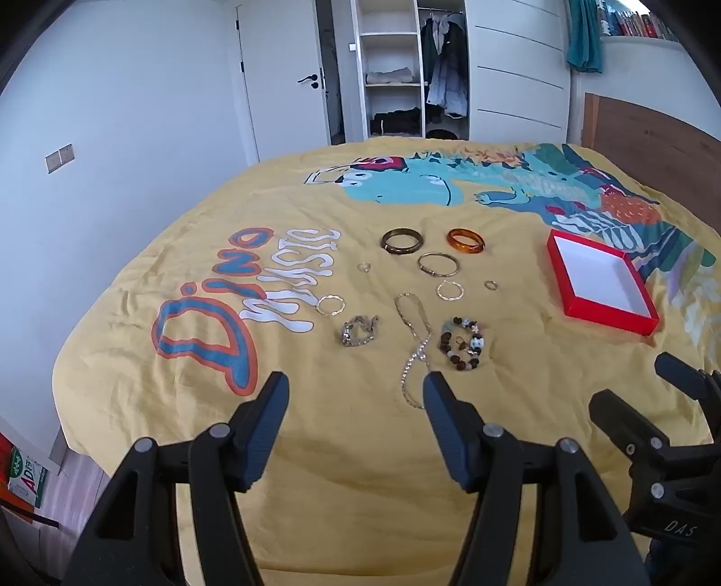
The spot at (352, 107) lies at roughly 150.6 cm from the camera.
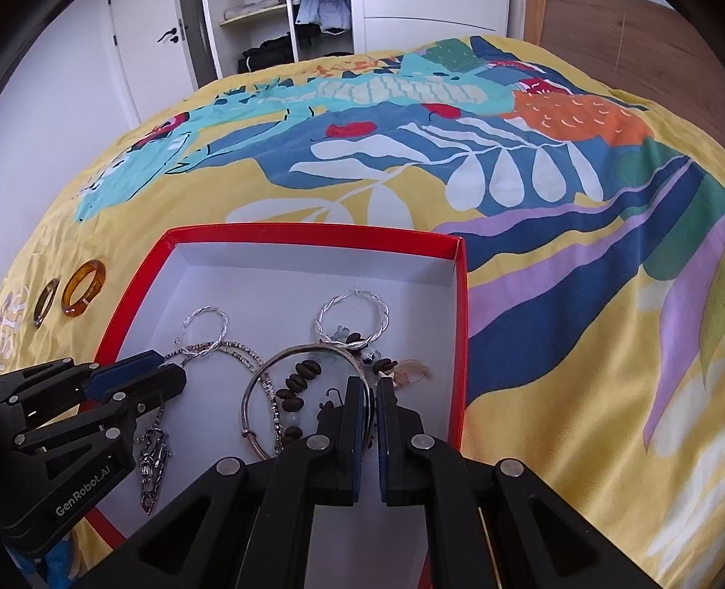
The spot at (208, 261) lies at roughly 19.1 cm from the camera.
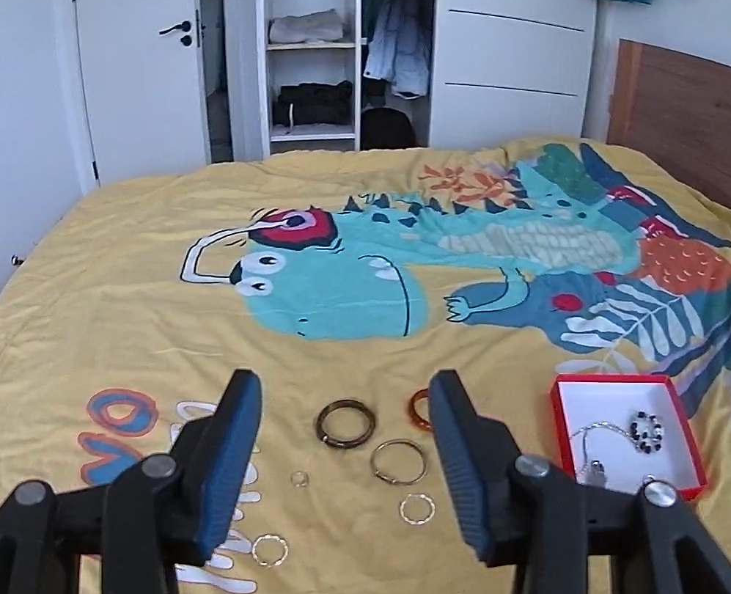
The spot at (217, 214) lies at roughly 107.1 cm from the camera.
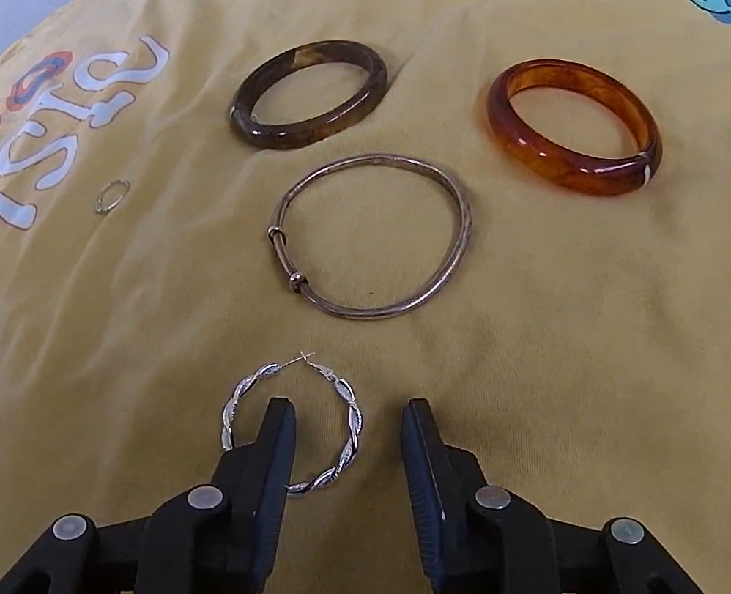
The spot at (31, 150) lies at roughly 22.1 cm from the camera.
